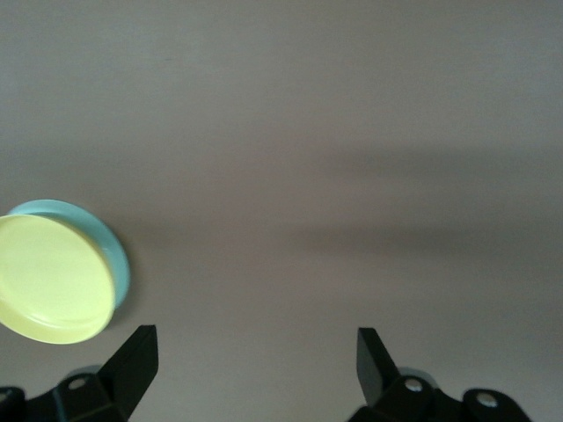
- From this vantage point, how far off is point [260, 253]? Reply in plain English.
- Relative to the camera, point [260, 253] sits at a depth of 42.9cm.
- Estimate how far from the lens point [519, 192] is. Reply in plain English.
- The estimated depth of point [519, 192] from the camera is 38.1cm.
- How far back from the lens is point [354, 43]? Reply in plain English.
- Point [354, 43] sits 34.7cm from the camera.
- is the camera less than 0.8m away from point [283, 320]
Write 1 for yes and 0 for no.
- 1
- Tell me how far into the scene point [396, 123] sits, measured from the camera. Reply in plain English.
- The distance from the camera to point [396, 123] is 36.8cm.
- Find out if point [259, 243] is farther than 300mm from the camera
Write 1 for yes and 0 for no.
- 1
